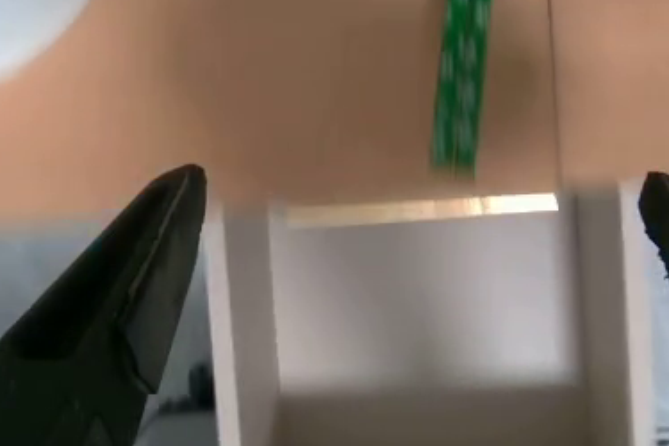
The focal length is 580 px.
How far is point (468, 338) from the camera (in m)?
0.607
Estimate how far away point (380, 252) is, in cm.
61.4
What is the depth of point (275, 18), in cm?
21.5
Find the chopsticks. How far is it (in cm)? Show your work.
Position in the image: (462, 59)
Edge pixels: (444, 24), (488, 29)
Span in pixels = sqrt((488 - 444)**2 + (29 - 24)**2) = 44 px
True span ~ 1.6 cm
Distance = focal length * true span / span in pixels = 580 * 1.6 / 44 = 21.1 cm
